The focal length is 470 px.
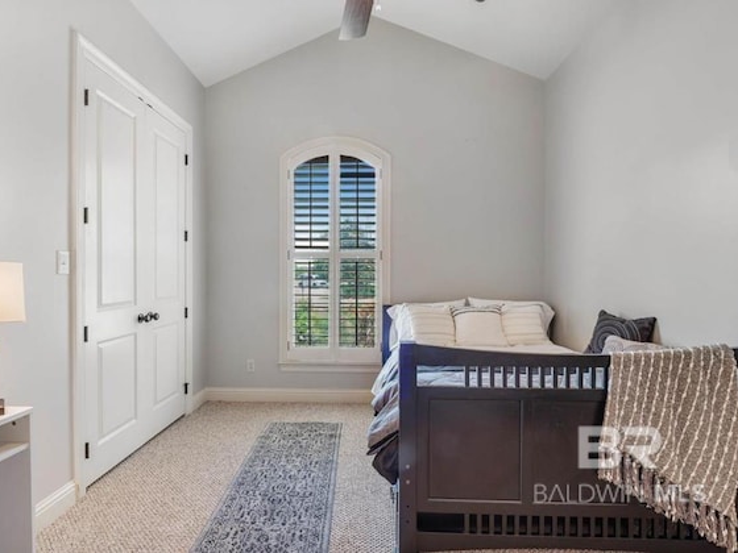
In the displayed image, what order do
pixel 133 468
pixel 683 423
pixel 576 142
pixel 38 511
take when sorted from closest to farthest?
pixel 683 423 → pixel 38 511 → pixel 133 468 → pixel 576 142

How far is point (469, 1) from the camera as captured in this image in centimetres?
337

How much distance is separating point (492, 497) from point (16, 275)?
1886 millimetres

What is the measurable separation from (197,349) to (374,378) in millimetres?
1561

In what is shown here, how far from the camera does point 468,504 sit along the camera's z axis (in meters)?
1.79

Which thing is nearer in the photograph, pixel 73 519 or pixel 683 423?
pixel 683 423

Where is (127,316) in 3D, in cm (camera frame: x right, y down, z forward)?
(-150, 25, 286)

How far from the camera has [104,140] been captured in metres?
2.60

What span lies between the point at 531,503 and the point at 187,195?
3.23 m

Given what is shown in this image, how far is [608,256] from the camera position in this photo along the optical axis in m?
3.09

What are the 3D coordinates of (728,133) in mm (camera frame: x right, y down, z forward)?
(1514, -604, 2060)

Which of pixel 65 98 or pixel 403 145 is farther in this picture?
pixel 403 145

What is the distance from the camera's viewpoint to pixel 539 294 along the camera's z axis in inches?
163

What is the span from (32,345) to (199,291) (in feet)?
6.47

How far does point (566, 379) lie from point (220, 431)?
252cm

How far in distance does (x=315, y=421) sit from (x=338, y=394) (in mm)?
573

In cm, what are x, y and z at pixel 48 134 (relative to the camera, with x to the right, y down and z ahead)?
(-151, -67, 215)

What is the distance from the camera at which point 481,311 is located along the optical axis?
3727 mm

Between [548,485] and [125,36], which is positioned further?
[125,36]

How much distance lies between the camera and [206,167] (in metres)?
4.13

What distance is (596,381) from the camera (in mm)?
1818

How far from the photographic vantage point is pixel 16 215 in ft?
6.36

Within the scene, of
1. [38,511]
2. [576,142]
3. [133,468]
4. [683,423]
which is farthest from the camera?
[576,142]
